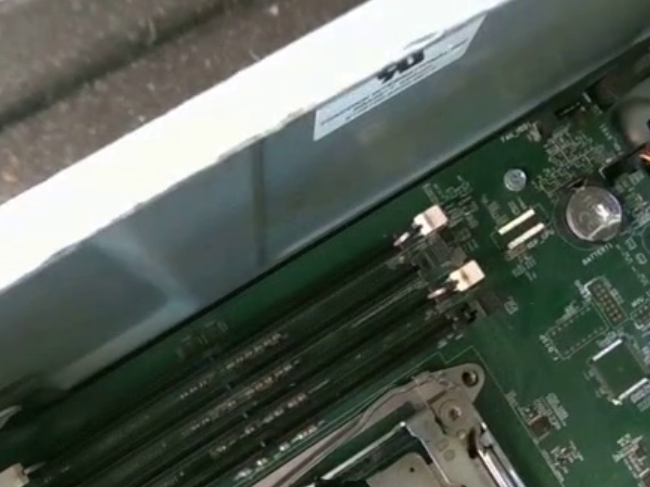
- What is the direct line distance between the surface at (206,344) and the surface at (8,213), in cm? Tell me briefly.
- The distance separating the surface at (206,344) and the surface at (8,213) is roughly 14.8 cm.
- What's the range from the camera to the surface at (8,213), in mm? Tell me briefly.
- The surface at (8,213) sits 41 mm from the camera.
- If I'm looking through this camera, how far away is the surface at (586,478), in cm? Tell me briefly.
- Relative to the camera, the surface at (586,478) sits at a depth of 18.9 cm.
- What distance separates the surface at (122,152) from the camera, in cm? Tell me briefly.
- The z-distance from the camera to the surface at (122,152) is 4.3 cm.
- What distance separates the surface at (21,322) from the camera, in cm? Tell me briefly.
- The distance from the camera to the surface at (21,322) is 10.2 cm.
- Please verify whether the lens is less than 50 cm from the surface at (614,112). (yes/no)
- Yes
